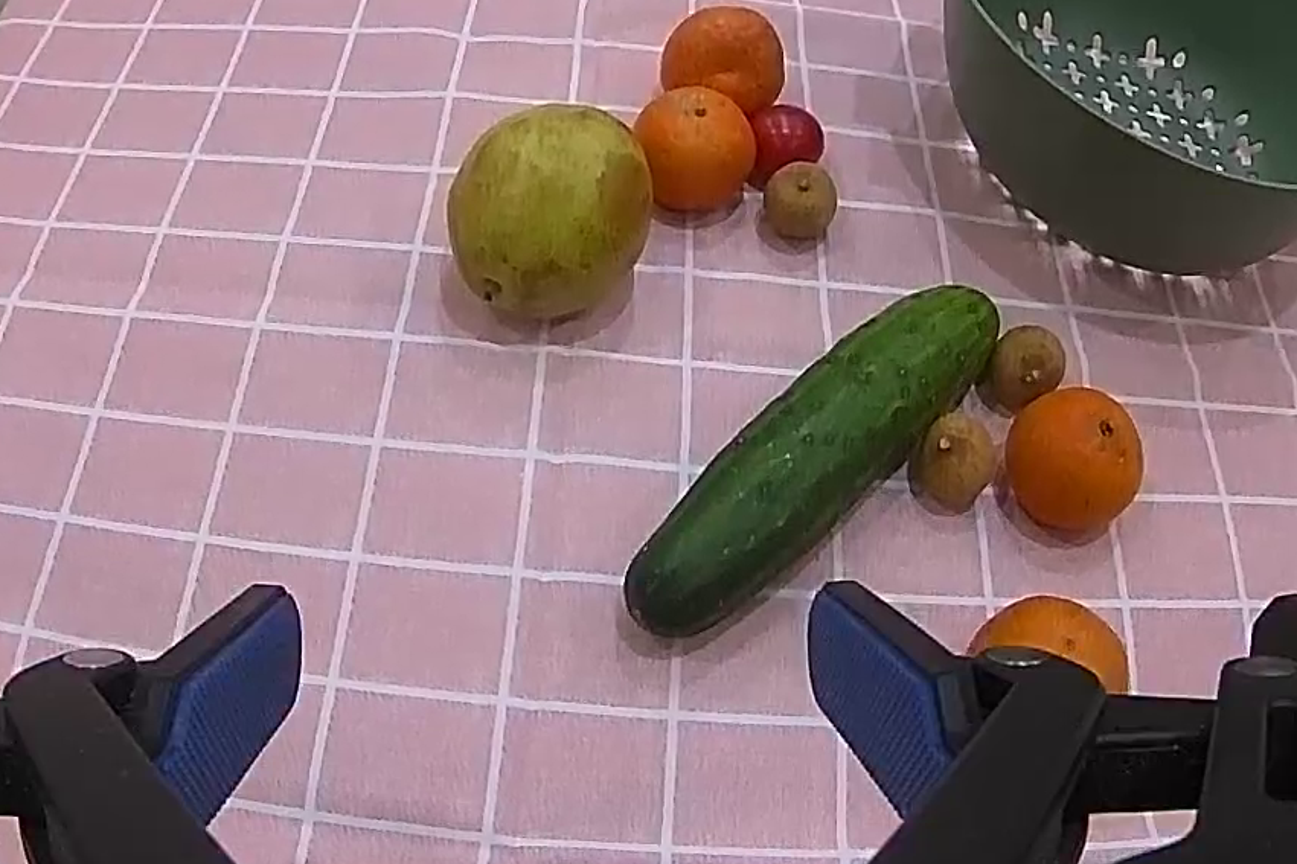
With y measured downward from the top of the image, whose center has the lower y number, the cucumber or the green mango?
the green mango
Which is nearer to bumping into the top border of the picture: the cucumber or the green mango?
the green mango
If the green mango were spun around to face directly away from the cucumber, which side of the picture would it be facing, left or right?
left
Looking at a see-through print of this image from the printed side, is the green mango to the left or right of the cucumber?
left
